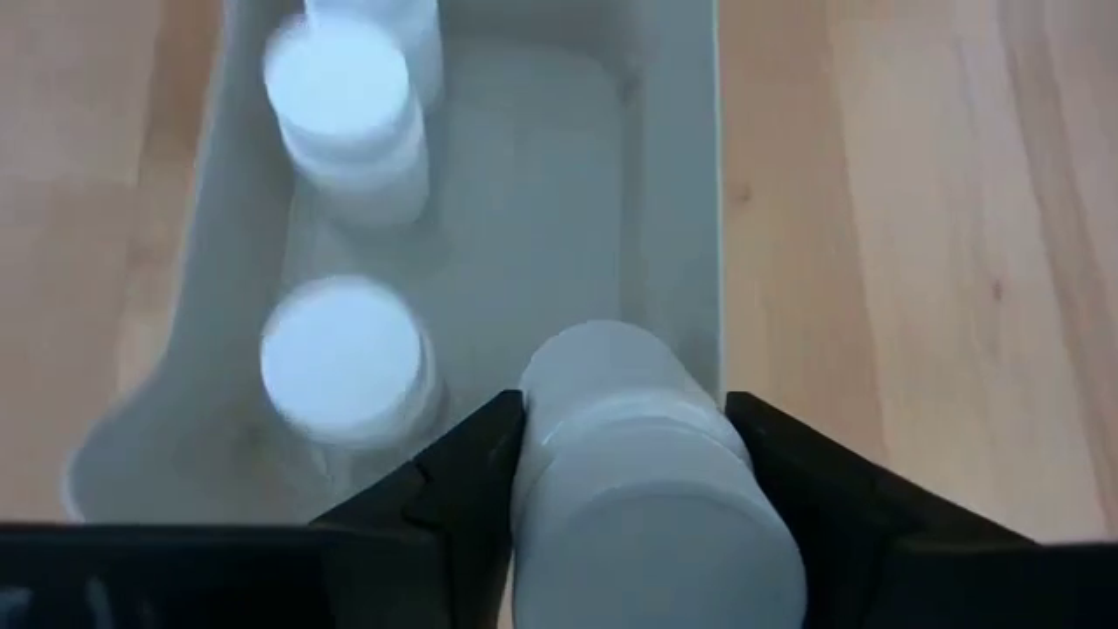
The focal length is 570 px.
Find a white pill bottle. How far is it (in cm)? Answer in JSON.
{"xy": [638, 472], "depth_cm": 7.1}
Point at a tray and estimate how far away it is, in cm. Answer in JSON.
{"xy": [533, 193], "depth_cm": 22.6}
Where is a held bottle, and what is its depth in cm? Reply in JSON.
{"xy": [343, 357], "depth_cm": 13.2}
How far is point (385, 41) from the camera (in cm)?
15.5
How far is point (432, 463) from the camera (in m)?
0.075
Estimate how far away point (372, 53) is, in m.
0.153
